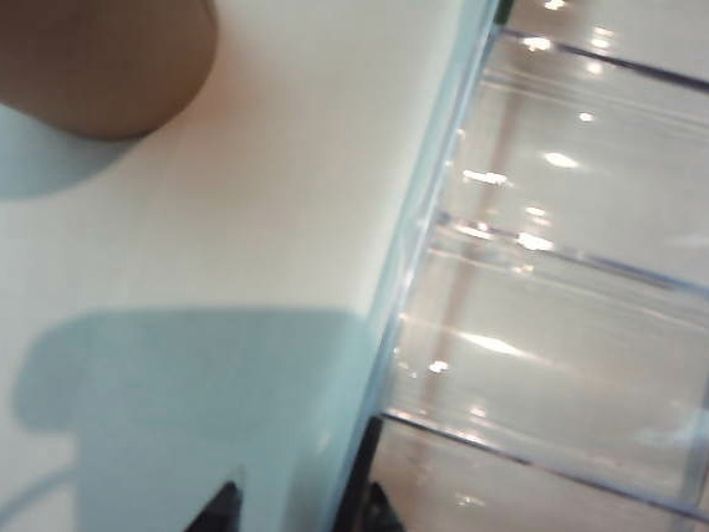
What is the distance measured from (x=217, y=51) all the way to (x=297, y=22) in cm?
2.0

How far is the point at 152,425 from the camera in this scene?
0.125 meters

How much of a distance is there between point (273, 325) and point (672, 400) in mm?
87

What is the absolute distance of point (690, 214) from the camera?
124 mm

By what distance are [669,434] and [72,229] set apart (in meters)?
0.140

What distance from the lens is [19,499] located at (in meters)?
0.125

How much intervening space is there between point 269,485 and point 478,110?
96 millimetres

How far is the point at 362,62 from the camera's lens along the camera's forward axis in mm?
133

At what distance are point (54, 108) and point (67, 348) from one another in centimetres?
5.3

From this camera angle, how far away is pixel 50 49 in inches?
3.62

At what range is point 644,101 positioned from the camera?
0.128 meters

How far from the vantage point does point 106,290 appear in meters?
0.130

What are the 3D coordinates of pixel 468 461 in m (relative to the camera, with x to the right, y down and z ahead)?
(0.024, 0.042, 0.120)

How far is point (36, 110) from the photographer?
11.1cm

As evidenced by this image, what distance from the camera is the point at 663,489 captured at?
0.384ft

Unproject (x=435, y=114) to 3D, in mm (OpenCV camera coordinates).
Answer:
(19, -35, 131)

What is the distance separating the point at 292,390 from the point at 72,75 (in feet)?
0.246

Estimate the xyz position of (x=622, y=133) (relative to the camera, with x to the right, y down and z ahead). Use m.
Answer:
(0.060, -0.030, 0.127)
